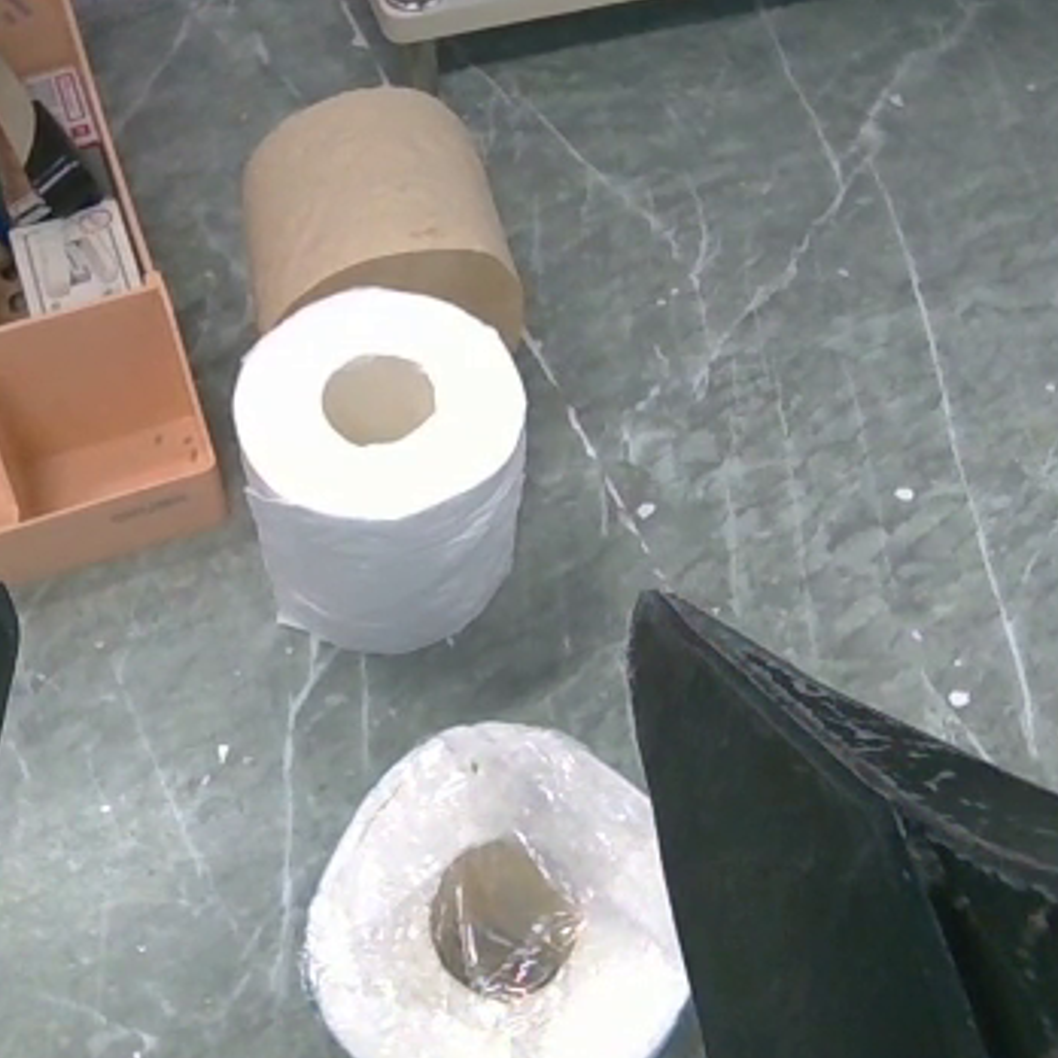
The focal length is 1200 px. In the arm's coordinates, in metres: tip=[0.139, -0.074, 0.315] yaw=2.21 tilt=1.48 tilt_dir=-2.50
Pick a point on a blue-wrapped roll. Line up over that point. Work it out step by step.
Blue-wrapped roll: pixel (500, 983)
Where the gripper would land: (406, 976)
Gap right in the image ≈ 0.025 m
Gap up in the image ≈ -0.001 m
Image right, in the arm's axes = (cos(yaw), sin(yaw)) = (cos(2.21), sin(2.21)) = (-0.597, 0.803)
Image up, in the arm's axes = (-sin(yaw), cos(yaw)) = (-0.803, -0.597)
Move = gap right × image right + gap up × image up = 0.025 × (-0.597, 0.803) + (-0.001) × (-0.803, -0.597) = (-0.014, 0.021) m
New position = tip + move = (0.139, -0.074) + (-0.014, 0.021) = (0.125, -0.053) m
Distance to move = √((-0.014)² + 0.021²) = 0.025 m
Lined up to begin with (within 0.02 m)? 0.025 ≥ 0.02, so no
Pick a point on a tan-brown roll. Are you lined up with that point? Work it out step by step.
Tan-brown roll: pixel (369, 208)
Where the gripper would land: (406, 976)
Gap right in the image ≈ -0.012 m
Gap up in the image ≈ 0.293 m
Image right, in the arm's axes = (cos(yaw), sin(yaw)) = (cos(2.21), sin(2.21)) = (-0.597, 0.803)
Image up, in the arm's axes = (-sin(yaw), cos(yaw)) = (-0.803, -0.597)
Move = gap right × image right + gap up × image up = -0.012 × (-0.597, 0.803) + 0.293 × (-0.803, -0.597) = (-0.228, -0.185) m
New position = tip + move = (0.139, -0.074) + (-0.228, -0.185) = (-0.089, -0.259) m
Distance to move = √((-0.228)² + (-0.185)²) = 0.294 m
Lined up (within 0.02 m)? 0.294 ≥ 0.02, so no
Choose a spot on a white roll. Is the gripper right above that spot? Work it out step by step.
White roll: pixel (378, 463)
Where the gripper would land: (406, 976)
Gap right in the image ≈ -0.009 m
Gap up in the image ≈ 0.170 m
Image right, in the arm's axes = (cos(yaw), sin(yaw)) = (cos(2.21), sin(2.21)) = (-0.597, 0.803)
Image up, in the arm's axes = (-sin(yaw), cos(yaw)) = (-0.803, -0.597)
Move = gap right × image right + gap up × image up = -0.009 × (-0.597, 0.803) + 0.170 × (-0.803, -0.597) = (-0.131, -0.109) m
New position = tip + move = (0.139, -0.074) + (-0.131, -0.109) = (0.008, -0.183) m
Distance to move = √((-0.131)² + (-0.109)²) = 0.170 m
Lined up (within 0.02 m)? 0.170 ≥ 0.02, so no
